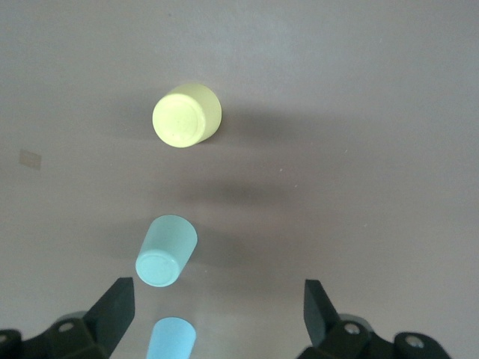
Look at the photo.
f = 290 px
If the items were listed from top to bottom as they appear in the image, would the light blue cup at pixel <170, 241> come before the yellow cup at pixel <187, 115>?
No.
After turning the picture upside down, would the light blue cup at pixel <170, 241> end up nearer the top edge than the yellow cup at pixel <187, 115>?
Yes.
